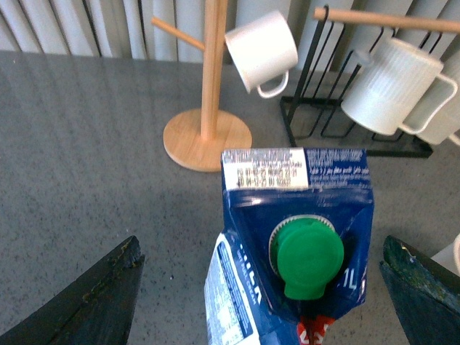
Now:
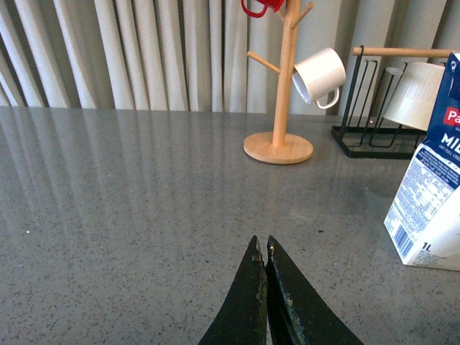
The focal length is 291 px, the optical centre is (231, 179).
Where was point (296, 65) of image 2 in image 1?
[228, 40]
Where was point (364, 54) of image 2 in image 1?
[329, 19]
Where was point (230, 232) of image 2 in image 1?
hidden
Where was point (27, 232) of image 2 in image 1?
out of view
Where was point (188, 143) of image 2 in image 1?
[90, 126]
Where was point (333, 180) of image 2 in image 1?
hidden
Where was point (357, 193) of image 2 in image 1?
hidden
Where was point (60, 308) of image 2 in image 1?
out of view
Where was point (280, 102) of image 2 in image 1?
[208, 89]
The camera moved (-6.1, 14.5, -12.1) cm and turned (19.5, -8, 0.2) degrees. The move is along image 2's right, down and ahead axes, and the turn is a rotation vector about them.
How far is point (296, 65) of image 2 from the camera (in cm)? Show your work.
In image 1: (228, 40)
Lens distortion: small
Corrected for the turn = (228, 40) rotated by (-19.5, 8, -0.2) degrees = (267, 148)
Shift in y = 148 - 65 = 83 px
Pixels from centre = 148 - 179 = -31 px
Depth = (focal length × move down - pixels from centre × move ahead) / shift = (291 × 14.5 - (-31) × (-12.1)) / 83 = (4219.5 - 375.1) / 83 = 3844.4 / 83 = 46.3 cm
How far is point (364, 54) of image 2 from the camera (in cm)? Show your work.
In image 1: (329, 19)
Lens distortion: small
Corrected for the turn = (329, 19) rotated by (-19.5, 8, -0.2) degrees = (362, 126)
Shift in y = 126 - 54 = 72 px
Pixels from centre = 126 - 179 = -53 px
Depth = (focal length × move down - pixels from centre × move ahead) / shift = (291 × 14.5 - (-53) × (-12.1)) / 72 = (4219.5 - 641.3) / 72 = 3578.2 / 72 = 49.7 cm
